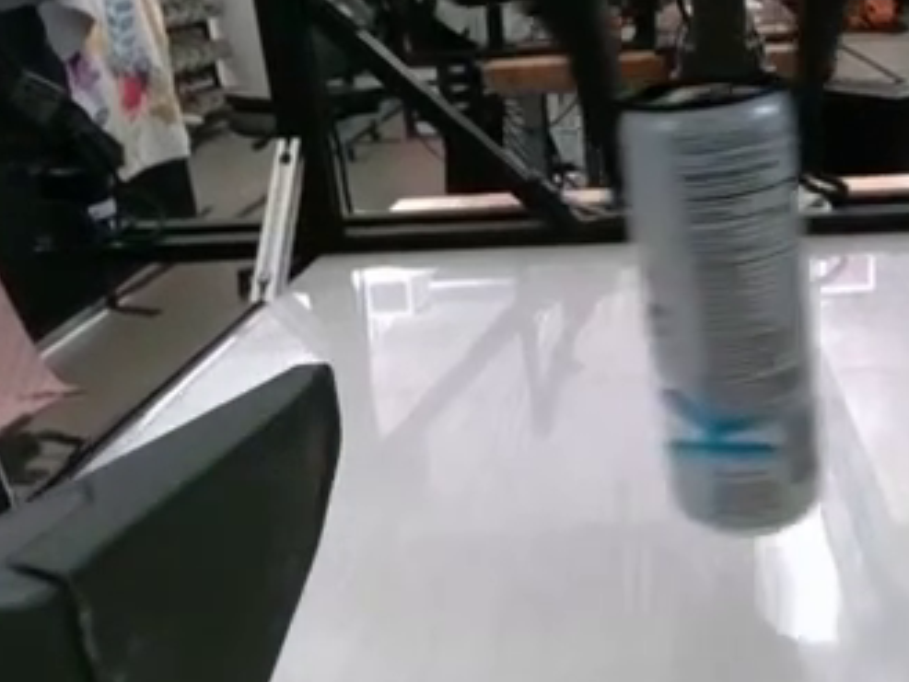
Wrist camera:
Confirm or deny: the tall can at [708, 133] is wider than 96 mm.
No.
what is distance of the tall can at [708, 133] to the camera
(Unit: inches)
Roughly 11.1 in from the viewpoint.
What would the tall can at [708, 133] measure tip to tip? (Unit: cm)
15.9 cm, roughly.
